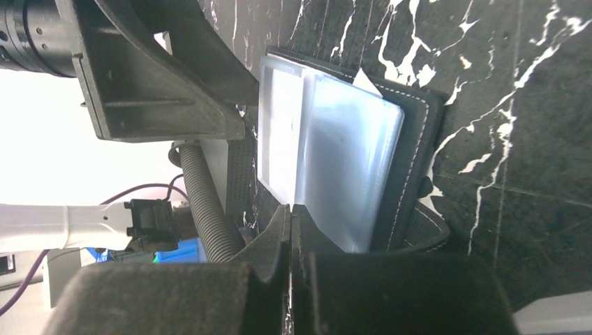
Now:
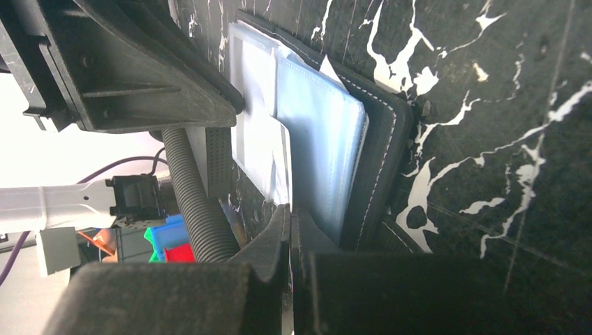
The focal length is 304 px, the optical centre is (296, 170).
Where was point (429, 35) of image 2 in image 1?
[427, 41]
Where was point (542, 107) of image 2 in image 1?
[510, 79]
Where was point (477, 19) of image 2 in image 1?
[460, 26]
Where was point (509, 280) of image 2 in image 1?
[501, 219]
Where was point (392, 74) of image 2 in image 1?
[399, 74]
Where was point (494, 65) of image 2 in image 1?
[475, 56]
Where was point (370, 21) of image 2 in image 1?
[380, 37]
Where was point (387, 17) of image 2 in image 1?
[394, 32]
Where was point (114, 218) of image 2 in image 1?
[130, 238]
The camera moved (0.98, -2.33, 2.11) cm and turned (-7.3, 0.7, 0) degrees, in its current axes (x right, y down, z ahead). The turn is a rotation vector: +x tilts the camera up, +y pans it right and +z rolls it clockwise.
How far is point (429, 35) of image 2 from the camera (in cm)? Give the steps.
Same point in image 1: (427, 41)
Lens distortion: small
With the camera's turn undone = (427, 41) rotated by (7.3, -0.7, 0) degrees = (431, -7)
Shift in y = -7 − 35 = -42 px
Pixels from centre = -7 − 170 = -177 px
Depth = (focal length × move down − pixels from centre × move ahead) / shift = (304 × (-2.33) − (-177) × 2.11) / (-42) = (-708.32 − (-373.47)) / (-42) = -334.85 / (-42) = 8.0 cm
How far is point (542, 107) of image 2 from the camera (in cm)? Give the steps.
Same point in image 1: (510, 79)
Lens distortion: small
With the camera's turn undone = (510, 79) rotated by (7.3, -0.7, 0) degrees = (515, 36)
Shift in y = 36 − 107 = -71 px
Pixels from centre = 36 − 170 = -134 px
Depth = (focal length × move down − pixels from centre × move ahead) / shift = (304 × (-2.33) − (-134) × 2.11) / (-71) = (-708.32 − (-282.74)) / (-71) = -425.58 / (-71) = 6.0 cm
